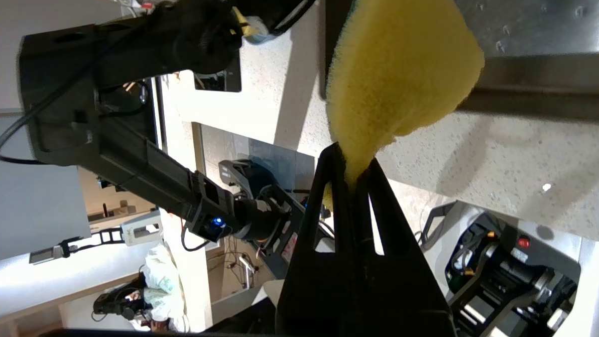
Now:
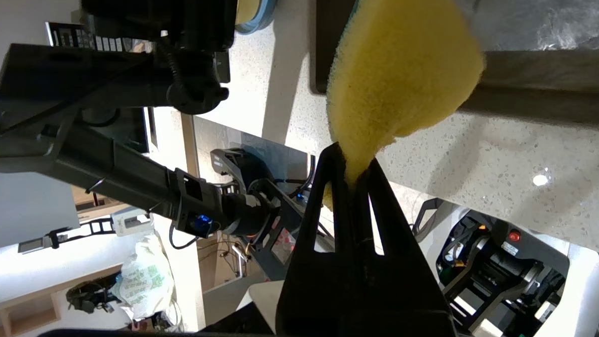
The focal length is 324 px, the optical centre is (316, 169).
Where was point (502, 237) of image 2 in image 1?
[512, 243]
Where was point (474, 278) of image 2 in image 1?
[484, 285]
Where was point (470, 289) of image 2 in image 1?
[480, 296]
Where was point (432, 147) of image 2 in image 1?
[439, 147]
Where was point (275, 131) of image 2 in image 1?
[287, 136]
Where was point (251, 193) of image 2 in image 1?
[261, 199]
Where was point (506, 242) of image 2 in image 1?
[516, 248]
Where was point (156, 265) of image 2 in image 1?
[166, 276]
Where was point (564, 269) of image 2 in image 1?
[576, 275]
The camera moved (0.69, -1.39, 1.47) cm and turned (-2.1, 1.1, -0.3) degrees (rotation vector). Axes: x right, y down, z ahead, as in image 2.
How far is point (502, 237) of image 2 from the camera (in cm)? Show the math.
Same point in image 1: (512, 243)
Lens distortion: small
With the camera's turn undone = (512, 243) rotated by (2.1, -1.1, 0.3) degrees = (502, 231)
Shift in y = 231 - 237 = -6 px, too small to triangulate
Depth ≈ 90.6 cm
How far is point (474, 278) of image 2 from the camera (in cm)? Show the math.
Same point in image 1: (484, 285)
Lens distortion: small
With the camera's turn undone = (484, 285) rotated by (2.1, -1.1, 0.3) degrees = (474, 272)
Shift in y = 272 - 278 = -6 px, too small to triangulate
Depth ≈ 98.3 cm
